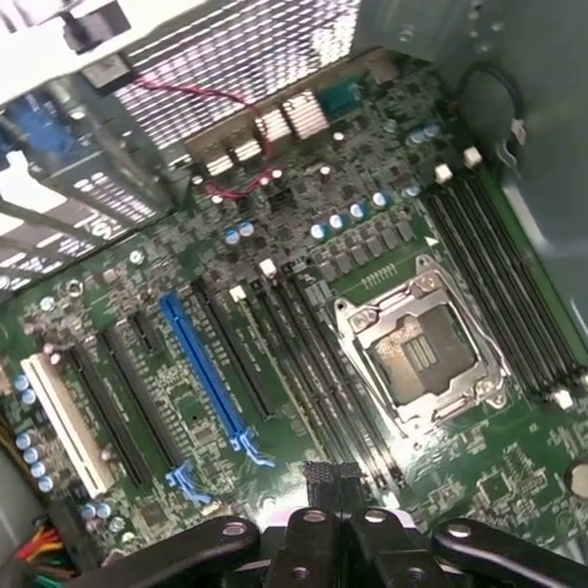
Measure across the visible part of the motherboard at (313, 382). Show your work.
Real size: about 30.9 cm
Edges: (79, 509), (537, 262)
Apparent size = sqrt((537 - 79)^2 + (509 - 262)^2) = 520 px
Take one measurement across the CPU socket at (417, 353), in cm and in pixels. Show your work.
Real size: about 7.6 cm
Edges: (369, 384), (475, 318)
Apparent size = sqrt((475 - 369)^2 + (384 - 318)^2) = 125 px
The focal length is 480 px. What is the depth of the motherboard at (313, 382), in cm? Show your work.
Depth = focal length * real size / apparent size = 480 * 30.9 / 520 = 28.5 cm
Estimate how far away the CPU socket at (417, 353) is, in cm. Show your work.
Depth = focal length * real size / apparent size = 480 * 7.6 / 125 = 29.2 cm
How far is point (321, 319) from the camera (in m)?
0.29
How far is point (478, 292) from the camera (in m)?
0.29
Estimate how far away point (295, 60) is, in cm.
23.4
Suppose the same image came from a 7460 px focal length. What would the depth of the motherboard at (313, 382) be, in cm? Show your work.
Depth = focal length * real size / apparent size = 7460 * 30.9 / 520 = 443.3 cm
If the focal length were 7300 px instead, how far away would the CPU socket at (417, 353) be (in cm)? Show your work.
Depth = focal length * real size / apparent size = 7300 * 7.6 / 125 = 443.8 cm
